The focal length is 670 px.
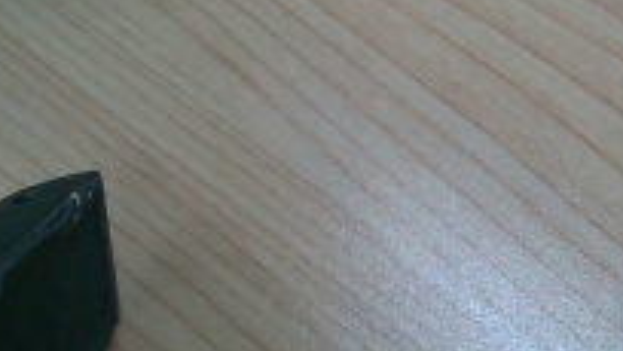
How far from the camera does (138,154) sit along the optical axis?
0.112 metres

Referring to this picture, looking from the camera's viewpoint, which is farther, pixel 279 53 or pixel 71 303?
pixel 279 53

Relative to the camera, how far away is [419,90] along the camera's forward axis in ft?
0.369

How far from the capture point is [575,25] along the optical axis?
115 millimetres

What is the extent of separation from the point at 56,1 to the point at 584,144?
9.9 centimetres

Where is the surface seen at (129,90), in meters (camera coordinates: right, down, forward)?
(-0.031, -0.015, 0.118)

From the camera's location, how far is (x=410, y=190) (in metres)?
0.105

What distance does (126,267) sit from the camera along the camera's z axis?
0.104 m

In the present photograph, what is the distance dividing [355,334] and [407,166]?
0.028 m

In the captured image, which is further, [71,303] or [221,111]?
[221,111]

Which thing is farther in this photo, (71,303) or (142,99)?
(142,99)

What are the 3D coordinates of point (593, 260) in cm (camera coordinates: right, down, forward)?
(4.3, 1.3, 9.7)

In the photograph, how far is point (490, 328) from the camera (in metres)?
0.095

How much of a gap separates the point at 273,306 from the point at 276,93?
0.037m

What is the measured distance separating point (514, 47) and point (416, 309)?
5.0 centimetres

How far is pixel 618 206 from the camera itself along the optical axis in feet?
0.330

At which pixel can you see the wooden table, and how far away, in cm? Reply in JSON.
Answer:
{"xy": [459, 99], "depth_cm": 11.1}

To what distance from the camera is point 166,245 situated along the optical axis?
0.344 ft
